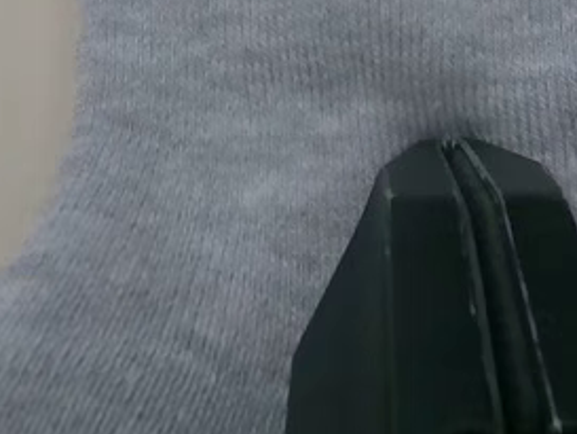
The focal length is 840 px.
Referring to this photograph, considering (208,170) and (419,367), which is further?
(208,170)

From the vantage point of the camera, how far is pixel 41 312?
84 mm

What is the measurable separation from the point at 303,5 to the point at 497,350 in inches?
2.16

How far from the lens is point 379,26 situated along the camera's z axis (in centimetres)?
9.9

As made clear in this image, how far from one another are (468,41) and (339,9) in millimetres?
17

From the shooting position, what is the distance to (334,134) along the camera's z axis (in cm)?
9.6

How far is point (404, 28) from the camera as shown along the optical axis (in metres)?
0.099

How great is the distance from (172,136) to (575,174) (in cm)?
4.6

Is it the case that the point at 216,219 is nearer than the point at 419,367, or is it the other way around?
the point at 419,367

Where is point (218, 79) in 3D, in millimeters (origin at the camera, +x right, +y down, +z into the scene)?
(-8, -17, 100)

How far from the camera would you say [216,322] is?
0.282 feet

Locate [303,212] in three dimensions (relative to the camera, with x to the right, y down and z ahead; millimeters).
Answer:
(2, -1, 92)

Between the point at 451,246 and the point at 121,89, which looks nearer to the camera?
the point at 451,246

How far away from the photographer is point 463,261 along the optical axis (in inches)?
2.69

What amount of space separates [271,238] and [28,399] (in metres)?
0.028

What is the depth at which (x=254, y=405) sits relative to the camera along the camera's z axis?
0.081 m

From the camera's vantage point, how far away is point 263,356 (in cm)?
8.4

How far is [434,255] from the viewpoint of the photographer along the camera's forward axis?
6.9 centimetres

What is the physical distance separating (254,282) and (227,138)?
0.061 ft

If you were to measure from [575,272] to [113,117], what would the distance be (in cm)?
5.6

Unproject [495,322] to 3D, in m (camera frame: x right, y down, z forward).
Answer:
(0.016, 0.008, 0.064)
